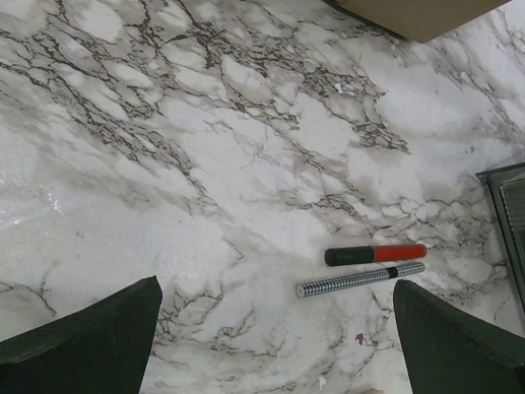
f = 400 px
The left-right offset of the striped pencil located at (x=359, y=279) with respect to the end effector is 6 cm to the right.
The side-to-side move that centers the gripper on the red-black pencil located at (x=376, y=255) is 7 cm to the right.
